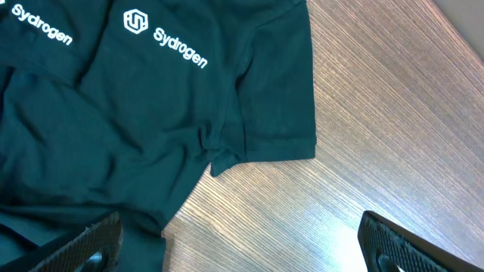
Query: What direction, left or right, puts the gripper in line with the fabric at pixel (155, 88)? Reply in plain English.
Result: To reach the fabric at pixel (155, 88), the hand has to go left.
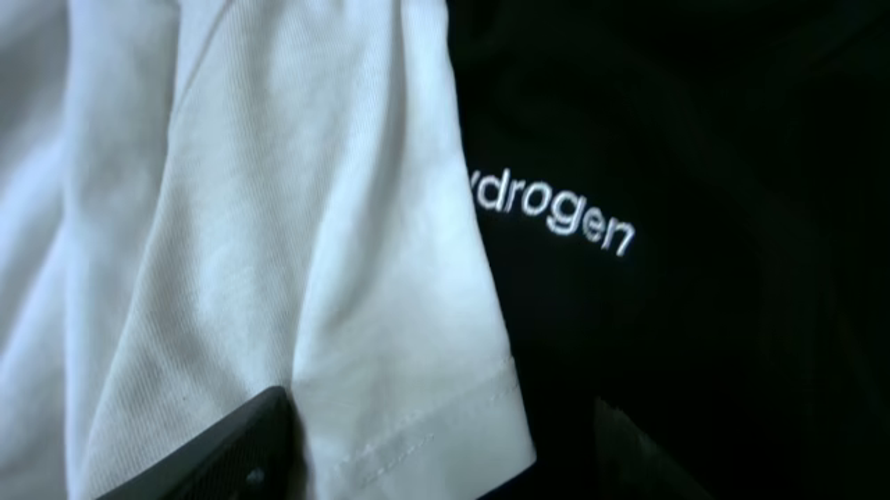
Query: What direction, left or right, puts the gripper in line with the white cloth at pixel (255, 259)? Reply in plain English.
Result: To reach the white cloth at pixel (255, 259), the hand has to go left.
